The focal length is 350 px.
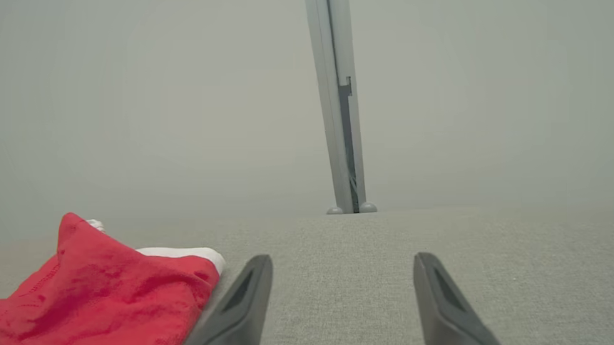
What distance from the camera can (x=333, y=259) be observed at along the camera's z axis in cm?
35.7

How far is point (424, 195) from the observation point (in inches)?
29.36

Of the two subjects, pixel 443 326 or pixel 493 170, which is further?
pixel 493 170

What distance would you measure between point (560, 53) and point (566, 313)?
0.532m

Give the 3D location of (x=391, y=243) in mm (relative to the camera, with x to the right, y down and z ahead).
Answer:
(92, 77, 373)

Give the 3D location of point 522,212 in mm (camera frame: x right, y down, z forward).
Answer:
(262, 46, 404)

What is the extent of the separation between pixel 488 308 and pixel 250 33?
24.14 inches

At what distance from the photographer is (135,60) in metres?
0.750

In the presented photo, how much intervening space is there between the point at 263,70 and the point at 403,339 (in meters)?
0.587

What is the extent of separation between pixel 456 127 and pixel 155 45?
1.938 ft

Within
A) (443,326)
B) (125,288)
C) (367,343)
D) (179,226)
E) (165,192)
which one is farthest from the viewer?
(165,192)

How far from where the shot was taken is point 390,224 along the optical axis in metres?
0.417

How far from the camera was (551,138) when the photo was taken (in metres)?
0.646

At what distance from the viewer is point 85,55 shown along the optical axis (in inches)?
30.07

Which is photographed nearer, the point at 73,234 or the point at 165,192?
the point at 73,234

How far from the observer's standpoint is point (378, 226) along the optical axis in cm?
41.8

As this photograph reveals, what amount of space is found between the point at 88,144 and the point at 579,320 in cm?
93.6

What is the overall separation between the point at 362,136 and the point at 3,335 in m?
0.614

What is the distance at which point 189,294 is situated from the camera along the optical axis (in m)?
0.294

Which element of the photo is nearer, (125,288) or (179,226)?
(125,288)

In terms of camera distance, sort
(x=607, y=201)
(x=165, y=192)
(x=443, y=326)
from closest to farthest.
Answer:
(x=443, y=326) → (x=607, y=201) → (x=165, y=192)

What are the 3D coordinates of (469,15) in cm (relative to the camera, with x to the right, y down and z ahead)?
(27.3, -26.2, 61.4)

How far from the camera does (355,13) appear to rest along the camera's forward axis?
0.654 meters
